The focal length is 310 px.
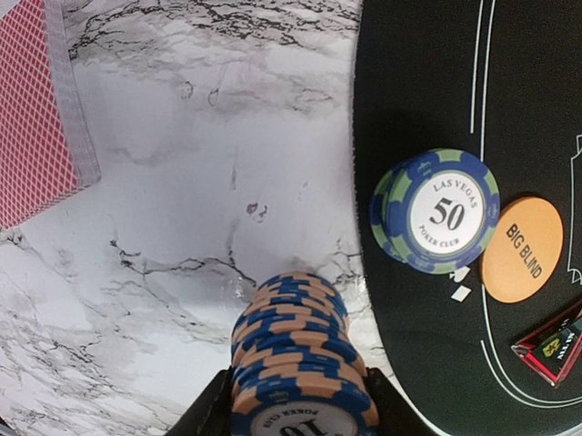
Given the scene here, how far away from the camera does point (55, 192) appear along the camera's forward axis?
0.090 m

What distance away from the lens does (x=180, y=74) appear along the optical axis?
0.313 ft

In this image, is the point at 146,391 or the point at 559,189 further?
the point at 146,391

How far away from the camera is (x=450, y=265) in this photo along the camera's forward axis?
9.1 centimetres

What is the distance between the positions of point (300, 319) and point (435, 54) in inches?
3.95

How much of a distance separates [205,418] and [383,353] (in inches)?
3.59

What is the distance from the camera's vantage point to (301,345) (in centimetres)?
7.5

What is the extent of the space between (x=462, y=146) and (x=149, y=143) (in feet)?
0.380

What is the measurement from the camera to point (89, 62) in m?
0.092

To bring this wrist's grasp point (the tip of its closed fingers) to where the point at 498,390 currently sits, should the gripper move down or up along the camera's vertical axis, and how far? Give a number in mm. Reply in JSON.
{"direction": "down", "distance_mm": 46}

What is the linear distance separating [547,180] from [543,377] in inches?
5.09

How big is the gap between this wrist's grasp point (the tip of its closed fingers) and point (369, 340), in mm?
46

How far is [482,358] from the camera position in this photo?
129 mm

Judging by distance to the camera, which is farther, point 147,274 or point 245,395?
point 147,274

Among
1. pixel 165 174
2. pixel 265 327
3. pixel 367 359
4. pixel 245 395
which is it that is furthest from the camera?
pixel 367 359

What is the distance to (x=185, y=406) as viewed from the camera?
5.61 inches

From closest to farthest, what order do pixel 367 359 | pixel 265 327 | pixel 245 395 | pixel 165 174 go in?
pixel 245 395 < pixel 265 327 < pixel 165 174 < pixel 367 359

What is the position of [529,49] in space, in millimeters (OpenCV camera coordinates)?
(95, -71, 86)

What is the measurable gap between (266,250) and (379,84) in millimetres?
72

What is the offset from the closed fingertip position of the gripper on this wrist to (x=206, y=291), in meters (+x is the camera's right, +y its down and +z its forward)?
(-0.038, -0.026, 0.027)

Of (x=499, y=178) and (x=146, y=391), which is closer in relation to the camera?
(x=499, y=178)

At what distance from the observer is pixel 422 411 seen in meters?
0.140

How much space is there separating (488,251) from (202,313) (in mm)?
122

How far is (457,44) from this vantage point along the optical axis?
0.291ft

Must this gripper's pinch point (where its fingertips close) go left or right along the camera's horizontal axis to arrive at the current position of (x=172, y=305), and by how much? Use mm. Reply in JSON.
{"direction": "left", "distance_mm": 55}

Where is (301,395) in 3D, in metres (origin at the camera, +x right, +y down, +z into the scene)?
(0.001, 0.038, 0.061)

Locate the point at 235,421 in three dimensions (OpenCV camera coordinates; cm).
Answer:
(-1.5, 4.8, 6.4)
